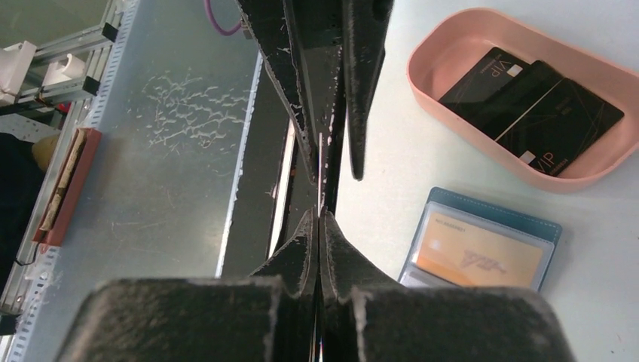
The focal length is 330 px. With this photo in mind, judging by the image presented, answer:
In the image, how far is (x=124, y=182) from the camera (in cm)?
50.2

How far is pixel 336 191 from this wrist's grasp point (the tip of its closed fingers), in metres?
0.207

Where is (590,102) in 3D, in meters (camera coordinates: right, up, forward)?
(0.224, 0.066, 0.269)

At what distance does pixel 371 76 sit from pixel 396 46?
274 mm

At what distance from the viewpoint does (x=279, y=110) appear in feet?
1.365

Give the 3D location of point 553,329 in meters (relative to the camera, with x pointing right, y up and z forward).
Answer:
(0.022, -0.014, 0.031)

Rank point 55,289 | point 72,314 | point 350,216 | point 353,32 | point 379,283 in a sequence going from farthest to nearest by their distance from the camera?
point 55,289 > point 72,314 > point 350,216 > point 353,32 > point 379,283

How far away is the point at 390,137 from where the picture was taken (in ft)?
1.141

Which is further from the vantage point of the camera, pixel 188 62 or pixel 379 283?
pixel 188 62

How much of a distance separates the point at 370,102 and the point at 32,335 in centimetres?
62.9

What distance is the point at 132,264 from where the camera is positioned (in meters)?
0.442

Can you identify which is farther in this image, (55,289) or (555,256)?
(55,289)

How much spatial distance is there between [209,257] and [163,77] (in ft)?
1.093

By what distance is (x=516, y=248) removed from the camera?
0.248m

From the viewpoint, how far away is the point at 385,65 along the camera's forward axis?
1.236ft

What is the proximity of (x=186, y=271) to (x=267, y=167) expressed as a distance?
6.47 inches

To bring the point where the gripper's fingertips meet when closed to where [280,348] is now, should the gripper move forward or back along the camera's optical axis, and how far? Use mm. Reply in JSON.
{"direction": "back", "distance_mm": 112}

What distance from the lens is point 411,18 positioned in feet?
1.249

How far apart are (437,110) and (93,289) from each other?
0.511 metres

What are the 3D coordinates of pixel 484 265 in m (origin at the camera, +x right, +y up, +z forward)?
(0.131, -0.069, 0.262)

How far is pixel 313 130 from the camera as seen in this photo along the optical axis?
0.151 meters

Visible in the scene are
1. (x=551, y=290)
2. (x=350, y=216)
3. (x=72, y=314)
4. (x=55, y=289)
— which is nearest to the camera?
(x=551, y=290)

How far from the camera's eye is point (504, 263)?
253 mm

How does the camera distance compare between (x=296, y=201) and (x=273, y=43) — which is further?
(x=296, y=201)

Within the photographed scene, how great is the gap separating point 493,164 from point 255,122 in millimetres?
284

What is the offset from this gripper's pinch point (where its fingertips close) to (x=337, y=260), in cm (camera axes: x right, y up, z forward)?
(0.6, -0.5, -6.1)

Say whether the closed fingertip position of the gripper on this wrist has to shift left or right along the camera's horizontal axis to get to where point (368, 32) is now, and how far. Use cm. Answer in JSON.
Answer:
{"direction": "right", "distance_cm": 2.0}
